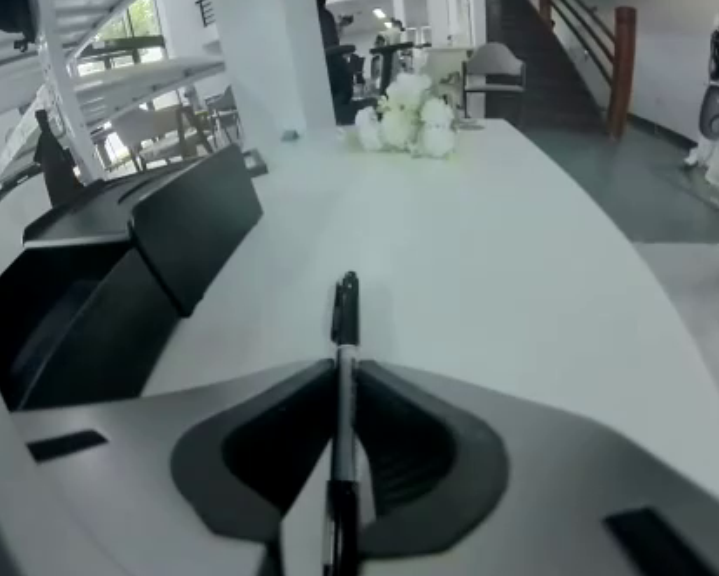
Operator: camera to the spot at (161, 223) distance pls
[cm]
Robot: 14.8
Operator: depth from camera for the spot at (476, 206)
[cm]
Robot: 24.7
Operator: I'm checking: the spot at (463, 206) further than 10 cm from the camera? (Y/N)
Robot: Y
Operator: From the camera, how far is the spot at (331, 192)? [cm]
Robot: 29.6
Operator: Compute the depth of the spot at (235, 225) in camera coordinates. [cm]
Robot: 22.9
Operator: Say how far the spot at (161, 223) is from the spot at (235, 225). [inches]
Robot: 3.3
